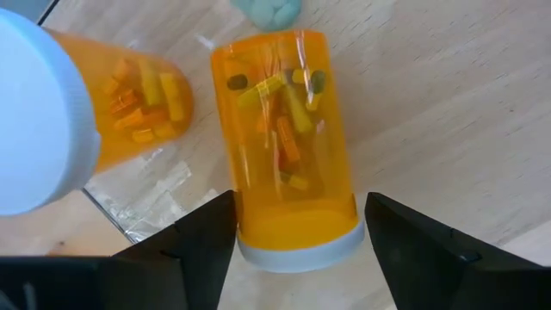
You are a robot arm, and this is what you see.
**If someone pokes the left side of the orange bottle at (301,225) from the camera's perspective, does it slide closer or farther with respect to the round white cap at (48,133)?**
Farther

**After a horizontal mirror of the image, is the round white cap at (48,133) found to the left or right of the orange bottle at (301,225)?**
Right

**If an ultrasonic sensor beside the lens pinged both, which echo would return last: the round white cap at (48,133) or the orange bottle at (301,225)?**
The orange bottle

